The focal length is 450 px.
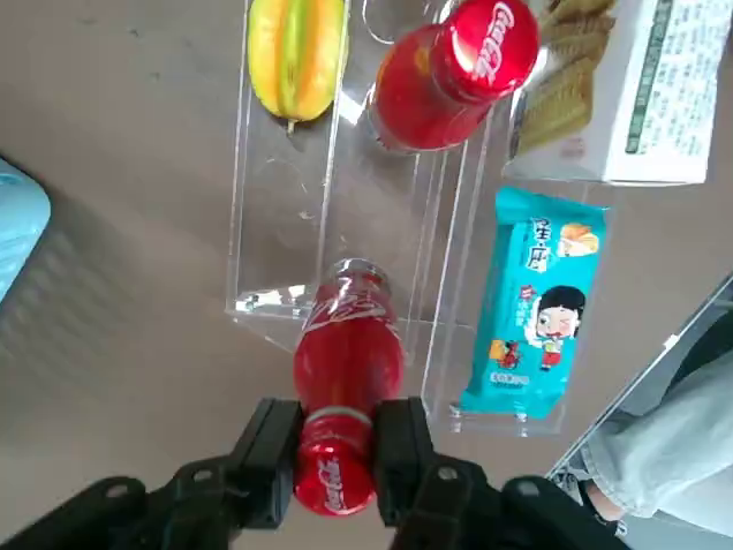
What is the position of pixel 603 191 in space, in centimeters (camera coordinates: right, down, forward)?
(21.5, -7.5, 40.2)

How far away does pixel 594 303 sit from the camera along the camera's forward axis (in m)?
0.426

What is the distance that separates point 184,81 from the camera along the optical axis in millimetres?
357

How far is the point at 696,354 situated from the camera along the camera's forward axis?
84.6 centimetres

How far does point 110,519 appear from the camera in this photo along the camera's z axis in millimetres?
86

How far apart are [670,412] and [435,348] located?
43.2 cm

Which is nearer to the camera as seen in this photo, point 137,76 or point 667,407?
point 137,76

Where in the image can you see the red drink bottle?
(347,368)

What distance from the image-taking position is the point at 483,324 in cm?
23.6

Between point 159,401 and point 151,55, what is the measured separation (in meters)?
0.301

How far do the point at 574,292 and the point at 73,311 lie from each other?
40.3 centimetres

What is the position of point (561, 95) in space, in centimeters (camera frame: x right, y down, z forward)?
(7.8, -7.1, 17.6)

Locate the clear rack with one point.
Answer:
[331,206]

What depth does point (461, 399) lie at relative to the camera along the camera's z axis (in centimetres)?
24.5

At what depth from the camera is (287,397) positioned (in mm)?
426

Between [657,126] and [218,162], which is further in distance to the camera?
[218,162]

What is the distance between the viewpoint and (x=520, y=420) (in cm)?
25.1

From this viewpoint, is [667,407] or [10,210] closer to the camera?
[10,210]

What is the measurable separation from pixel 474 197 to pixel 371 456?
31.1 centimetres
